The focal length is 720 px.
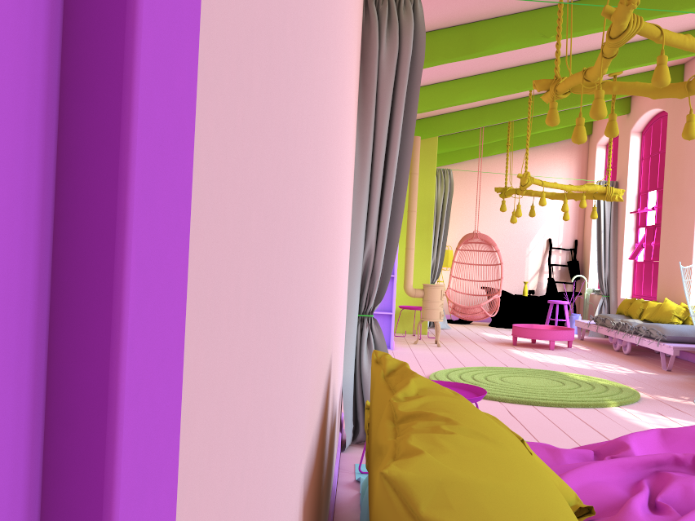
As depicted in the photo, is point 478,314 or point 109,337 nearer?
point 109,337

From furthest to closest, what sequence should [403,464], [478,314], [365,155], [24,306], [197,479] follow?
[478,314] → [365,155] → [403,464] → [197,479] → [24,306]

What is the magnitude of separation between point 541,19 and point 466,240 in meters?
5.00

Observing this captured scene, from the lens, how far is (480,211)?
47.3 feet

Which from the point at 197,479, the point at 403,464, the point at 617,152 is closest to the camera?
the point at 197,479

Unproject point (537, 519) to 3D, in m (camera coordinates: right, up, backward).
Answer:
(0.35, -0.48, -1.33)

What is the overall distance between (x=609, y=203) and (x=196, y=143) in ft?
42.7

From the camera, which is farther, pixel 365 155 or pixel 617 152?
pixel 617 152

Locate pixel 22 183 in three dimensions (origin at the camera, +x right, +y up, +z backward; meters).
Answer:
(-0.09, 0.02, -0.20)

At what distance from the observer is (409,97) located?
452 centimetres

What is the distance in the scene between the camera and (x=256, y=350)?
549 millimetres

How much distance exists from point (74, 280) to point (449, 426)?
1.30 m

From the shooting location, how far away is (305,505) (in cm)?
126

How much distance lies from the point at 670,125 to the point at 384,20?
7517mm

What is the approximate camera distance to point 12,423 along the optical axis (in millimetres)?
198

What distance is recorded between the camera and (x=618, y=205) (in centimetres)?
1247

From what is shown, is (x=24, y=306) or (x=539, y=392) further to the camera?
(x=539, y=392)

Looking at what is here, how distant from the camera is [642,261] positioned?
11802mm

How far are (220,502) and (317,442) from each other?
1188mm

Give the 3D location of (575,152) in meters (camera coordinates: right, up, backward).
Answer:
(4.56, 2.15, -14.38)

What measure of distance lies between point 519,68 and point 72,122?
849cm

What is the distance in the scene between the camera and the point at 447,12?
19.0 feet

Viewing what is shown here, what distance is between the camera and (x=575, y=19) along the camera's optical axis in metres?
6.15
